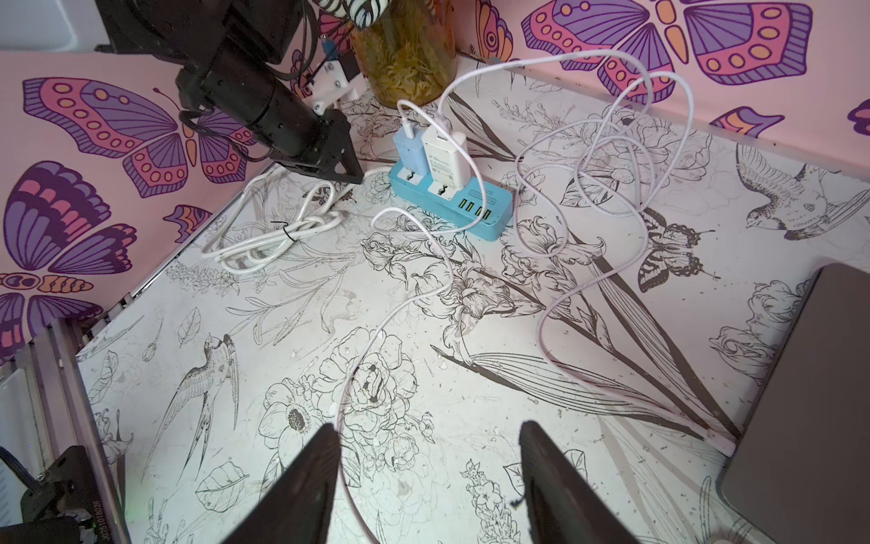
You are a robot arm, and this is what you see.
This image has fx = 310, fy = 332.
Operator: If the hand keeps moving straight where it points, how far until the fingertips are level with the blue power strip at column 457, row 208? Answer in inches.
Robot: 10.8 in
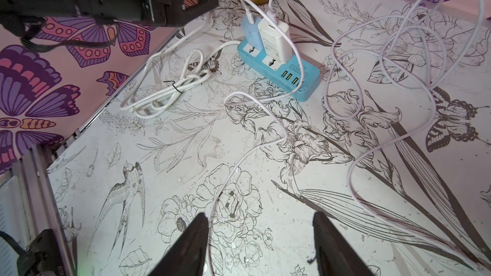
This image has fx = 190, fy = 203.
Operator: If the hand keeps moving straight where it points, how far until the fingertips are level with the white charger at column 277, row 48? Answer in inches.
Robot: 9.1 in
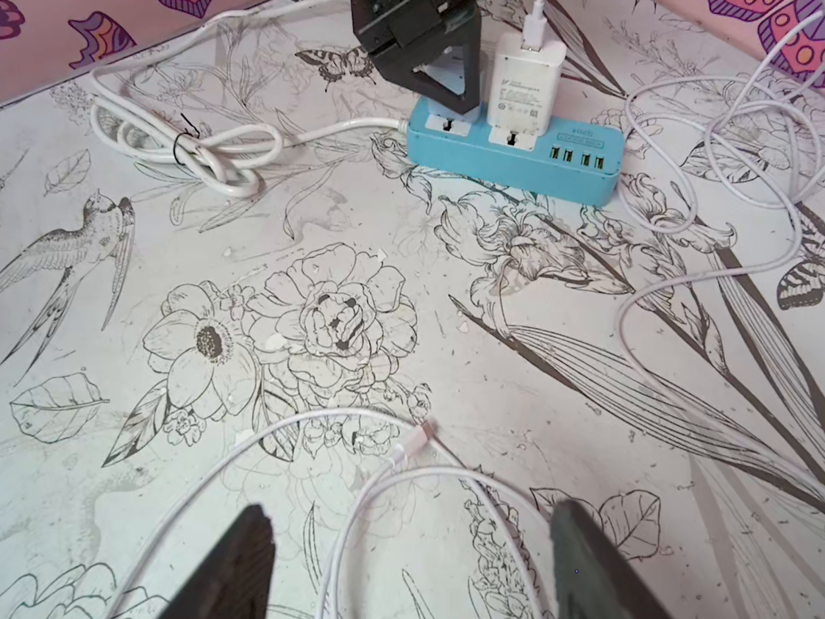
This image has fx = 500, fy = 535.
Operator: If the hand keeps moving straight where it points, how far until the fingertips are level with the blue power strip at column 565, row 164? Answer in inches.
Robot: 11.0 in
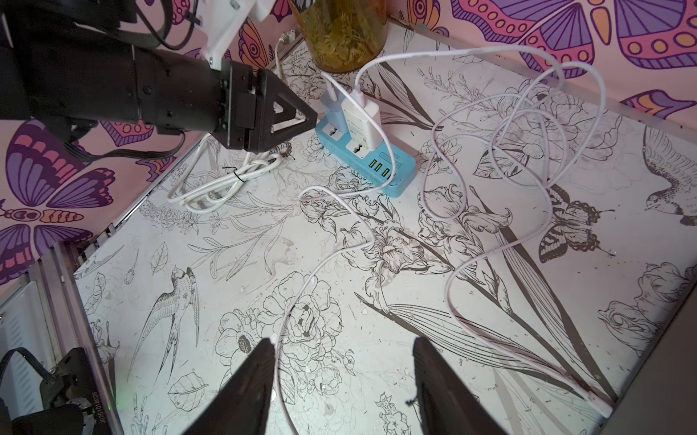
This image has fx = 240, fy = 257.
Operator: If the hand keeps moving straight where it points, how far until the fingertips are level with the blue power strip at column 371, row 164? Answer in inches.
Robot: 10.1 in
